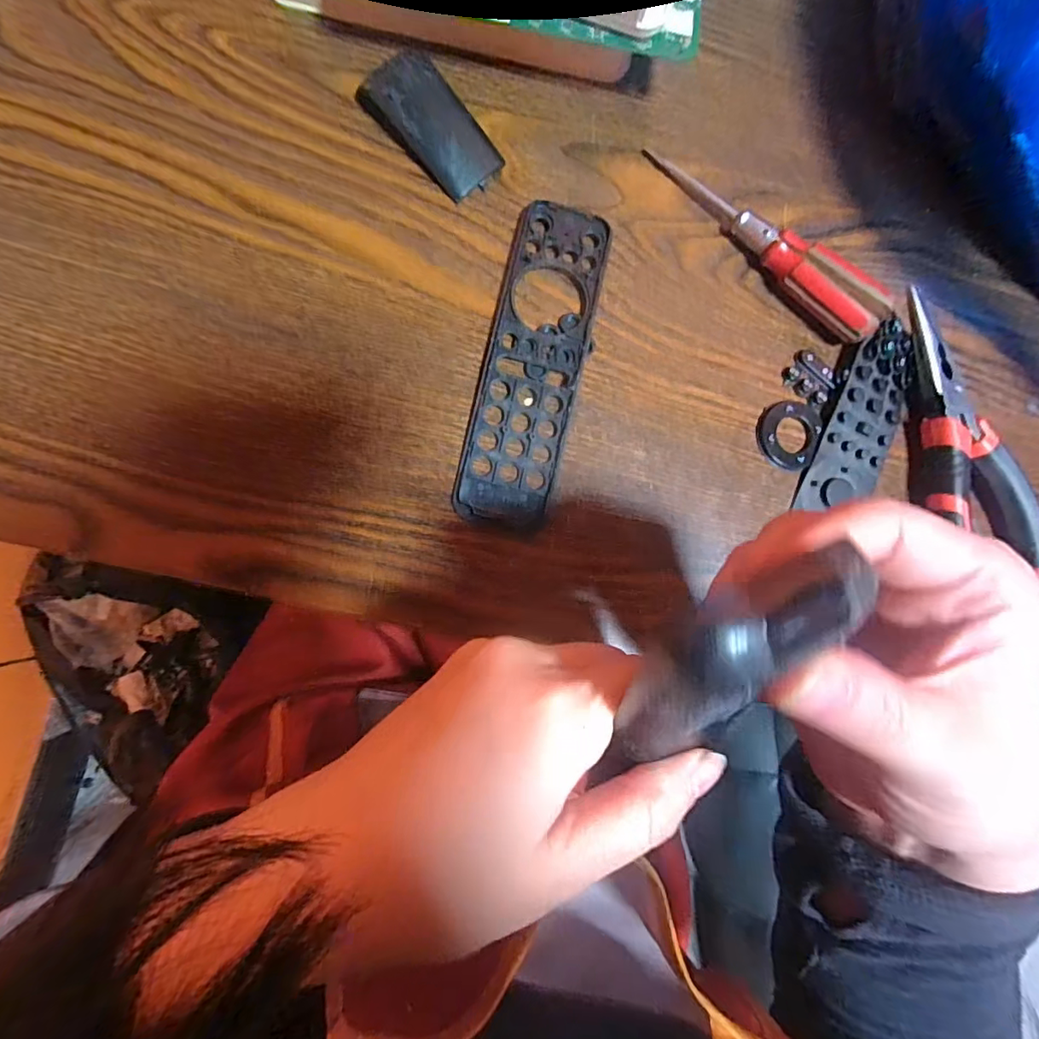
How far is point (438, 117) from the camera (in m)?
0.22
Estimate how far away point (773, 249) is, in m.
0.23
